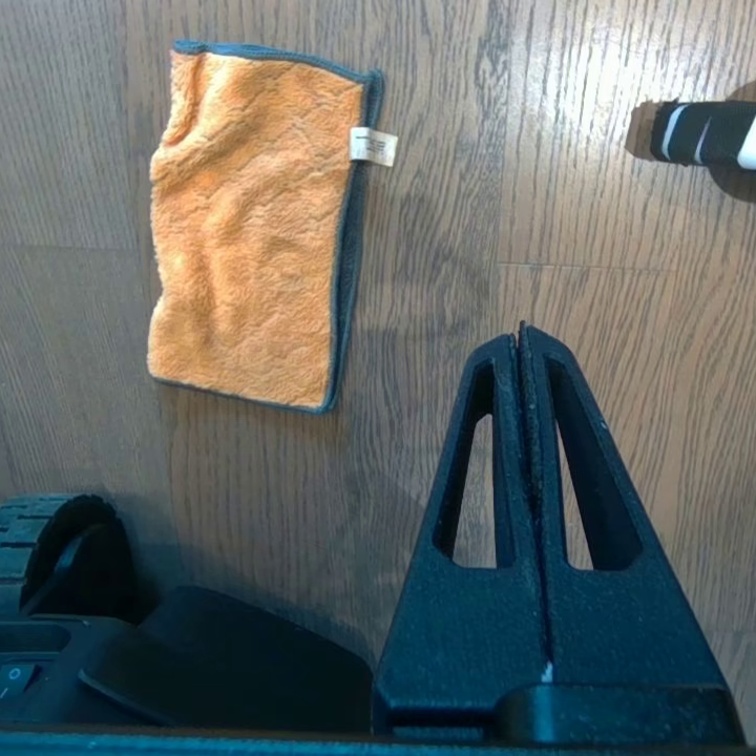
Input: Quick one: the orange-tan microfibre cloth @ (x=257, y=180) wider than 0.3 metres? Yes or no?
Output: No
Input: Which way does the orange-tan microfibre cloth @ (x=257, y=180) need to move, left or right, to be horizontally centred in the photo?
Output: Right
Input: Hey, how would you shift the orange-tan microfibre cloth @ (x=257, y=180) so it ends up where the small white tag @ (x=370, y=143) is? Use the camera's left/right, up/down and forward/back.
Output: 0.075 metres right / 0.021 metres up / 0.010 metres back
